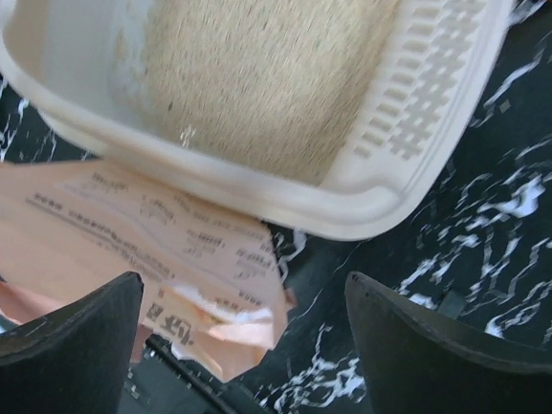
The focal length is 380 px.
Prompt: fingertips to the litter box at (53, 47) under 200 millimeters? (yes/no)
Response: No

